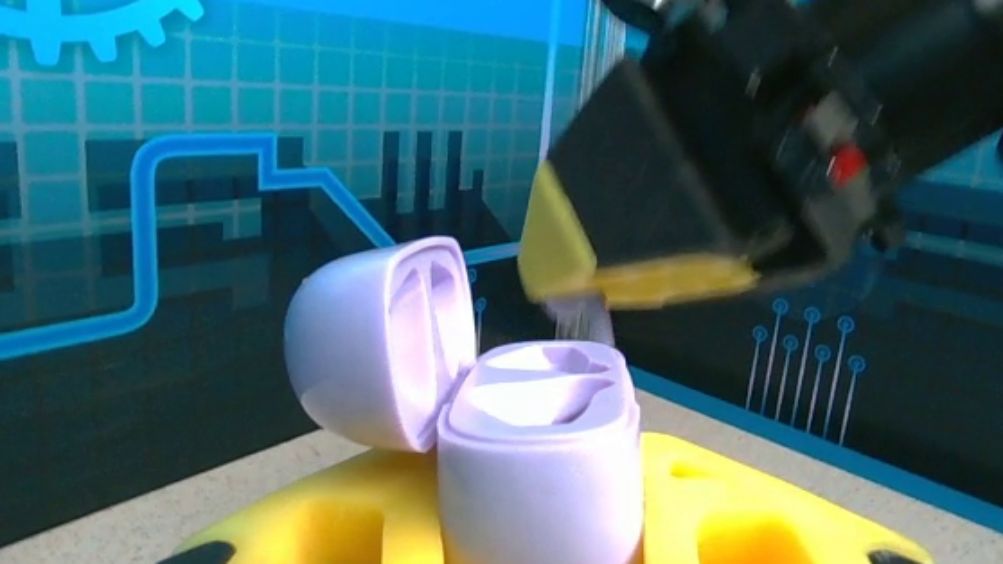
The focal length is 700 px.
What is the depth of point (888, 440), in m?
0.734
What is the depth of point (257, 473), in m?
0.613
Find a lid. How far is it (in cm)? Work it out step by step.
Pixel: (381, 324)
Edge pixels: (367, 251), (396, 449)
Size in pixels = √((396 − 367)² + (449 − 251)²) = 200 px
Actual size ≈ 2.1 cm
Distance from the camera = focal length × actual size / size in pixels = 700 × 2.1 / 200 = 7.3 cm
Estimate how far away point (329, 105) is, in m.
0.643
